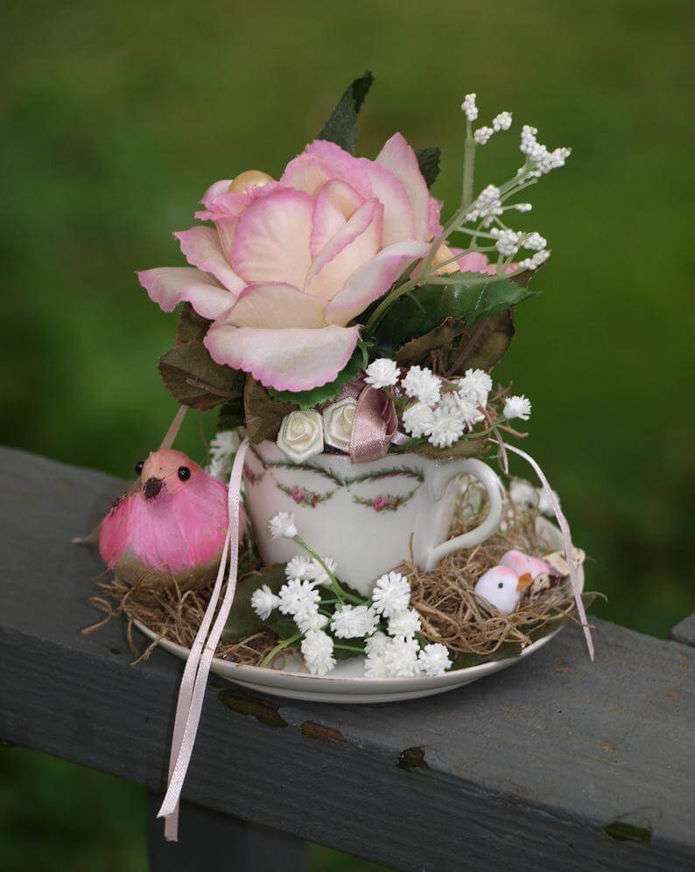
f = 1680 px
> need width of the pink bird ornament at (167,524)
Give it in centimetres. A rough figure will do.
4 centimetres.
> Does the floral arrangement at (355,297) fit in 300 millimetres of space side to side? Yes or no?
Yes.
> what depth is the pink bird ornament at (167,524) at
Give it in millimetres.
525 millimetres.
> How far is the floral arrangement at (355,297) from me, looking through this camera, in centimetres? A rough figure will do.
49 centimetres.
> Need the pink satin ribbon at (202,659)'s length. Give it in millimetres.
119 millimetres.
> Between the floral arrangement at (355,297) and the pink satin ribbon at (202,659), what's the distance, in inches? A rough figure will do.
5 inches.
